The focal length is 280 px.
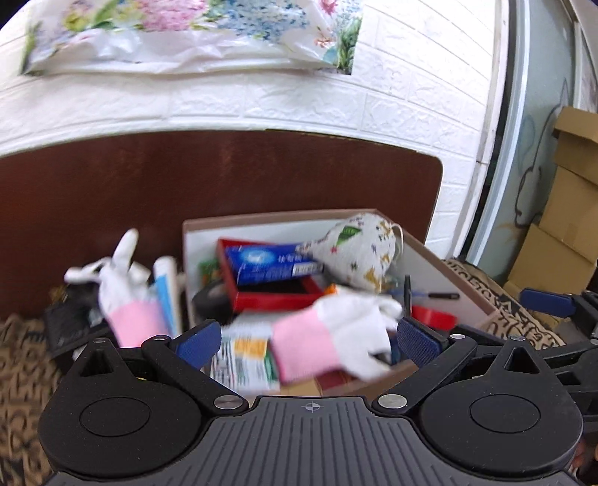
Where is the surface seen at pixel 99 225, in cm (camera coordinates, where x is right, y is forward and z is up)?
(-27.5, 28.6, 3.7)

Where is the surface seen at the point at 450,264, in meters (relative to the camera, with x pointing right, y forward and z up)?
(0.321, 0.587, -0.023)

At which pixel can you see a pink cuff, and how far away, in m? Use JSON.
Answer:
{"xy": [326, 337], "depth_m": 0.247}

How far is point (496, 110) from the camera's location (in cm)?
54.0

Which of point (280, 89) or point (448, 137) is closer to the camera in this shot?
point (280, 89)

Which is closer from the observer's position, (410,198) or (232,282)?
(232,282)

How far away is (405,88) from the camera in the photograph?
0.425 m

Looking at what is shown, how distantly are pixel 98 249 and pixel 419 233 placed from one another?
0.575 metres

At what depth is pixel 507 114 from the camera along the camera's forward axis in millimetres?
580

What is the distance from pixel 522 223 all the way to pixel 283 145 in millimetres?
1077

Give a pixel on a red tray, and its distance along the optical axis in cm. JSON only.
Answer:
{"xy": [276, 295], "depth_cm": 27.5}

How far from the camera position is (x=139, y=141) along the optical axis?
0.882 feet

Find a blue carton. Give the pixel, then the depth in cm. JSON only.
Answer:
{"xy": [268, 265], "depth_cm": 30.7}

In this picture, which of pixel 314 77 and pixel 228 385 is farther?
pixel 314 77

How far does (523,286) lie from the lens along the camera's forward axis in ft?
3.102

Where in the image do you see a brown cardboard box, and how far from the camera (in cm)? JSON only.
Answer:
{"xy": [284, 217], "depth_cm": 39.2}

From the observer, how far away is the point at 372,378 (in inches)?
7.11

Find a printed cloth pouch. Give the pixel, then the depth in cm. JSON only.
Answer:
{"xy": [359, 251], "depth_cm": 31.3}

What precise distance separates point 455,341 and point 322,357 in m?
0.154

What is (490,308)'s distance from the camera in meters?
0.266

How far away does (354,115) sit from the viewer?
41.1 centimetres

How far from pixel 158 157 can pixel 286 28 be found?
8.71 inches
